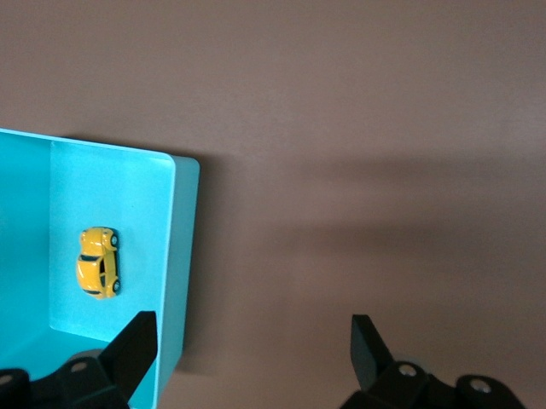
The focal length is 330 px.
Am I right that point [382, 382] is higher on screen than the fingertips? No.
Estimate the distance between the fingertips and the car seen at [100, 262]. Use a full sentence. The car seen at [100, 262] sits 371 millimetres from the gripper's fingertips.
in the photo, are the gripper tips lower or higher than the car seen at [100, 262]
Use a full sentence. The gripper tips are lower in the photo.
